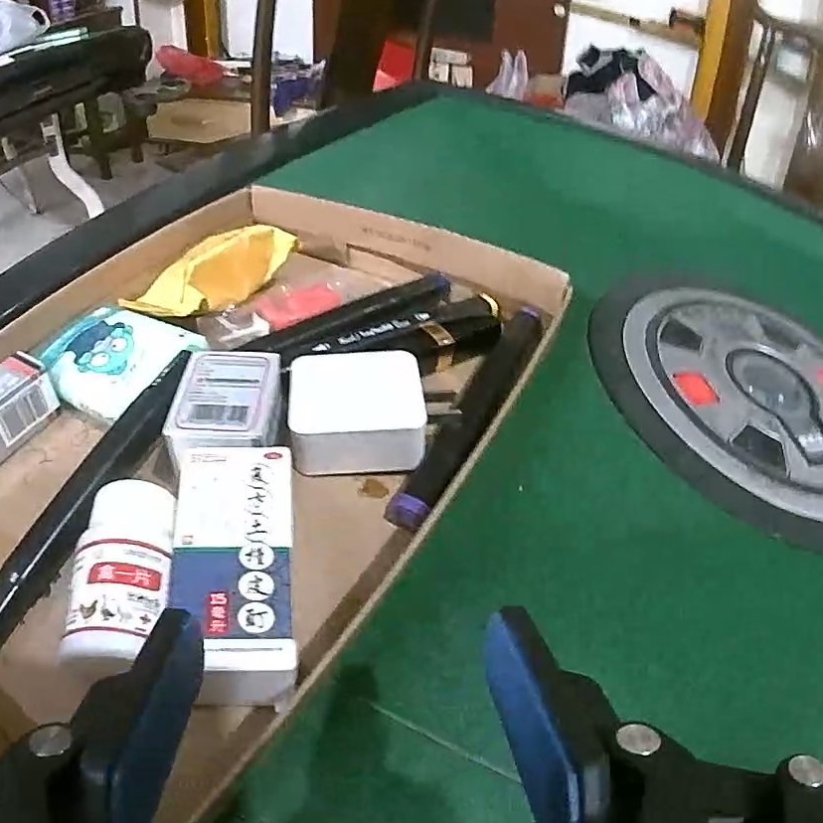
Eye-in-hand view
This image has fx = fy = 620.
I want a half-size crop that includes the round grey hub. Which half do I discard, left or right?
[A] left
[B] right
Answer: A
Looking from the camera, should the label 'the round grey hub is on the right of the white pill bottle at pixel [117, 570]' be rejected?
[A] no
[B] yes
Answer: A
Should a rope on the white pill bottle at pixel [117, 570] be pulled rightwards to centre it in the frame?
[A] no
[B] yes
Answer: B
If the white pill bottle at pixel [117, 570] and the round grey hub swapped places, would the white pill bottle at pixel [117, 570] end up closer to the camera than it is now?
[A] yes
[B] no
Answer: B
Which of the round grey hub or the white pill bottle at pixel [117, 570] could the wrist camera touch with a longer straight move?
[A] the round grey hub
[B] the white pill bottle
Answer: A
